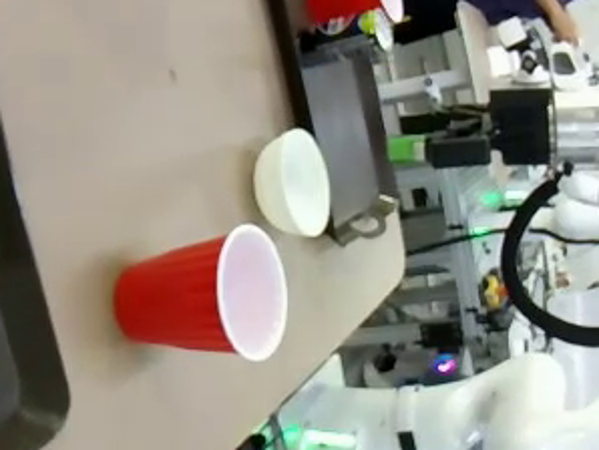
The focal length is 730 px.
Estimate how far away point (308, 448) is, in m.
1.063
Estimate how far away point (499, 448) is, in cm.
90.2
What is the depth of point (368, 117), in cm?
110.2
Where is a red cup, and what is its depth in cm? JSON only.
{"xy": [212, 296], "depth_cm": 48.8}
